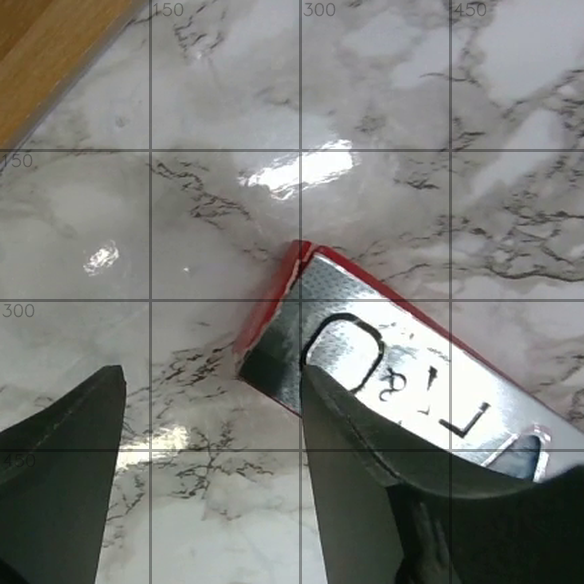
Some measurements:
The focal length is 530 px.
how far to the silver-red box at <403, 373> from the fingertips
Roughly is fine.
The gap between the jaw tips and the silver-red box at <403, 373> is about 6 centimeters.

